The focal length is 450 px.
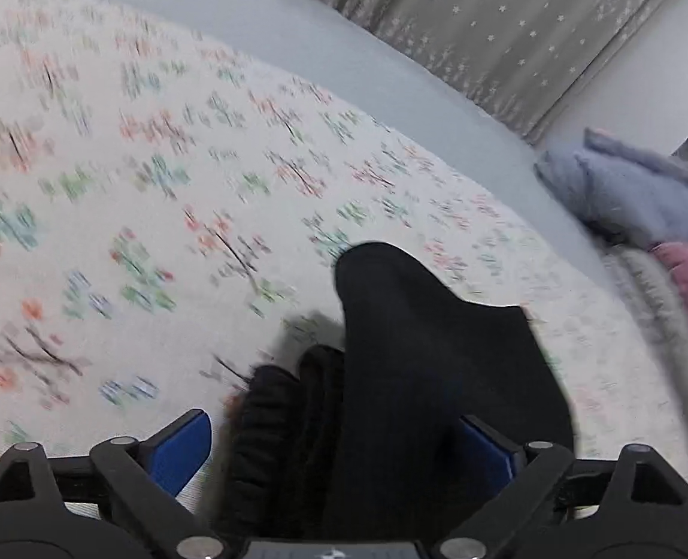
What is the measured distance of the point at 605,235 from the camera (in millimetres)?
943

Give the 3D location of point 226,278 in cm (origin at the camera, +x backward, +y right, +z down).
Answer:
(-22.0, -5.9, -0.1)

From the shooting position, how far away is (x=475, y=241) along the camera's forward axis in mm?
443

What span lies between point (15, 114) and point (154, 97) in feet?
0.357

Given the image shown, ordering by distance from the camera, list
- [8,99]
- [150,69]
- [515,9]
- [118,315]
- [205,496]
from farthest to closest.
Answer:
[515,9]
[150,69]
[8,99]
[118,315]
[205,496]

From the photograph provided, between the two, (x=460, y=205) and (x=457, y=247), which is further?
(x=460, y=205)

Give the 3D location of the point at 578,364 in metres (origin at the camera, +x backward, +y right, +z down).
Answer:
(-0.408, 0.241, 0.082)

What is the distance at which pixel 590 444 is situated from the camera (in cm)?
32.4

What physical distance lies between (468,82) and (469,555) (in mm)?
2365

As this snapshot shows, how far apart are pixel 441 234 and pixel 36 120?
1.106 feet

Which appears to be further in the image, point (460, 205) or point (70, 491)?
point (460, 205)

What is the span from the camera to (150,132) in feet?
0.856

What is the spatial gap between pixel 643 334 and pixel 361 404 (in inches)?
32.37

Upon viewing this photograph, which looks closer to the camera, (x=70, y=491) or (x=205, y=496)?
(x=70, y=491)

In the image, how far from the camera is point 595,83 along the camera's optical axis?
6.685 ft

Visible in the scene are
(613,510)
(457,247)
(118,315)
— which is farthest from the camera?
(457,247)

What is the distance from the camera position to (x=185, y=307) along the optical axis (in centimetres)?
19.4

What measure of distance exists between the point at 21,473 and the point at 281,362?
13.8 cm

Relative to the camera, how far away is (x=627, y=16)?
173.8cm

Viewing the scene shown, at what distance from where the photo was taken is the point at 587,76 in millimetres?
2000

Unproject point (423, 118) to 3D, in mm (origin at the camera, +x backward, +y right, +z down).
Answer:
(-687, 128, -263)

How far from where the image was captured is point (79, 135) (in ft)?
0.733

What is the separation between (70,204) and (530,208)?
2.341 ft
